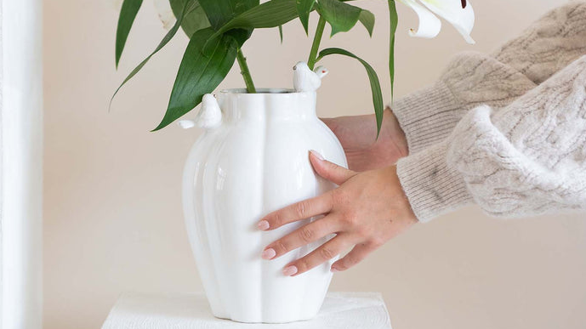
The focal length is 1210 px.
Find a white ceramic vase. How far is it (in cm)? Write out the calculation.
Position in the image: (250, 192)
Endpoints: (248, 322), (264, 90)
Size in the image = √((264 - 248)² + (322 - 90)²) = 233 px
Actual size ≈ 25.0 cm
Depth = focal length · actual size / size in the image = 1210 · 25.0 / 233 = 129.8 cm
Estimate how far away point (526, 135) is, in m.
1.251
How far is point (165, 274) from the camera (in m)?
1.595
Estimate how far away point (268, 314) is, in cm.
131.0
